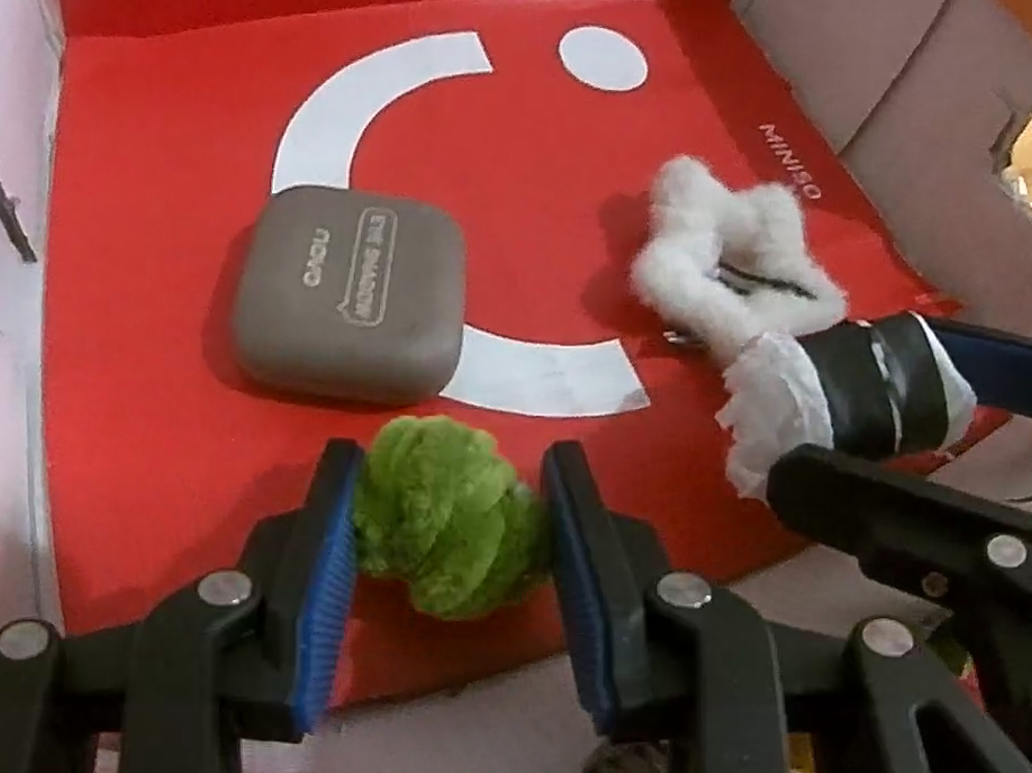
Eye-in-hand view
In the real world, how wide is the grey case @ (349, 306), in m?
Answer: Around 0.047 meters, I'd say.
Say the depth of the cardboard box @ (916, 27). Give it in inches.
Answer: 7.2 inches or so.
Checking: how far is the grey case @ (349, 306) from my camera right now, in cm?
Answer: It's roughly 13.7 centimeters from the lens.
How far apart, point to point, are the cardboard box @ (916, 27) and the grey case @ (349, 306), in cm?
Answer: ~20.6 centimeters
